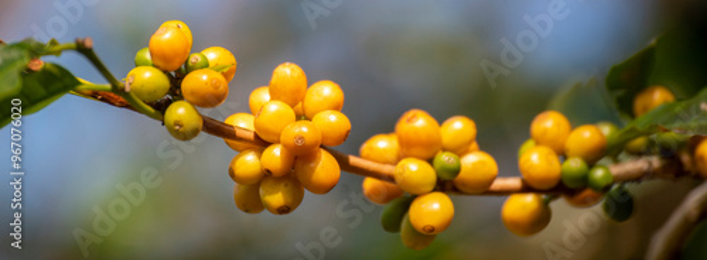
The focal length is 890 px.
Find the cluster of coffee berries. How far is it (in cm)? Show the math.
Location: (287, 142)
Edge pixels: (258, 212), (316, 82)
Apparent span = sqrt((316 - 258)**2 + (212 - 82)**2) = 142 px
Physical span ~ 3.7 cm
Distance from the camera = focal length * physical span / apparent span = 890 * 3.7 / 142 = 23.2 cm
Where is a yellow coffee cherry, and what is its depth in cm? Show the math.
Location: (525, 214)
Edge pixels: (501, 212), (550, 215)
Apparent span = sqrt((550 - 501)**2 + (215 - 212)**2) = 49 px
Physical span ~ 1.5 cm
Distance from the camera = focal length * physical span / apparent span = 890 * 1.5 / 49 = 27.2 cm
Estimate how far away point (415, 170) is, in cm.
24.8
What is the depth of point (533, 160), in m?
0.26
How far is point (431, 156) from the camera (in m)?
0.26
